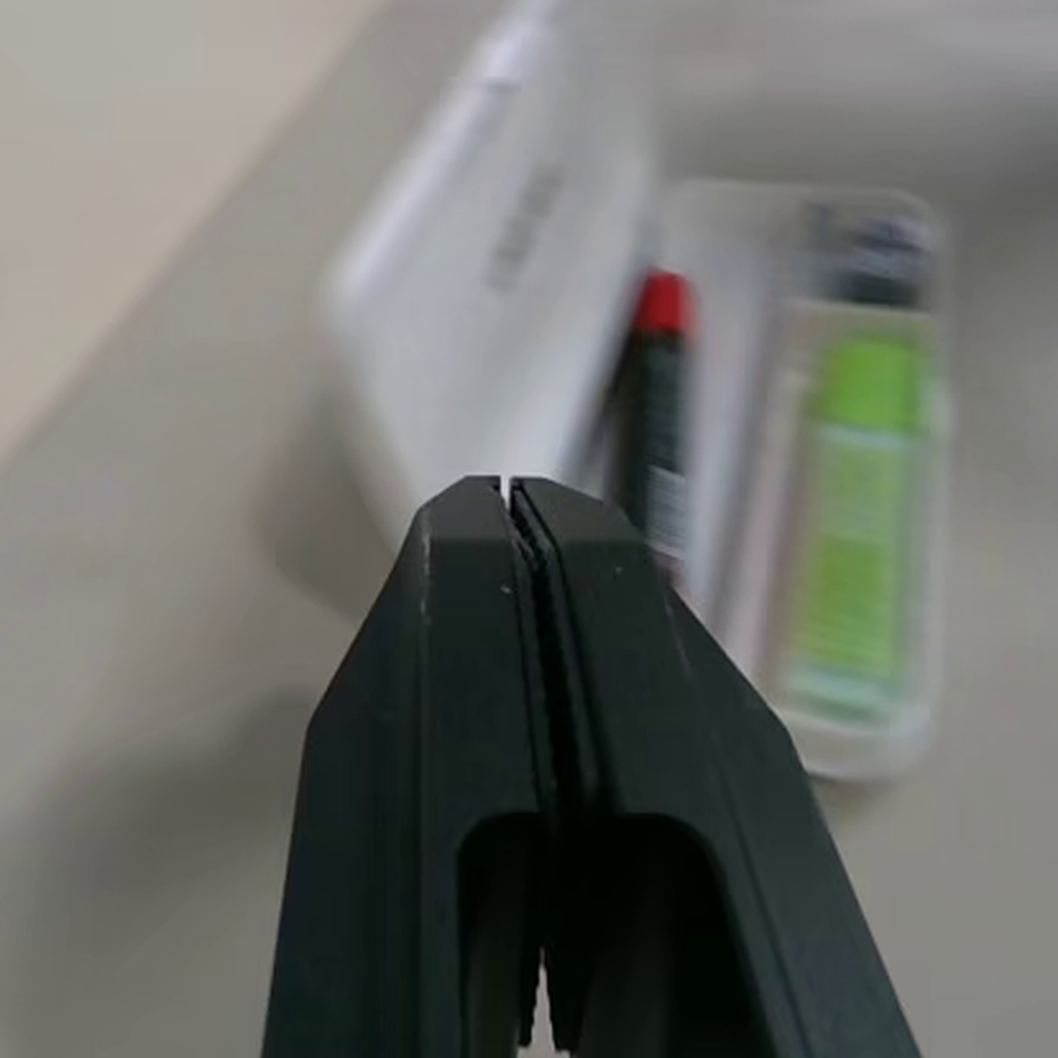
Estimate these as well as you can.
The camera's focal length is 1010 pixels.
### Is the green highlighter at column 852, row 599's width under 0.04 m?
Yes.

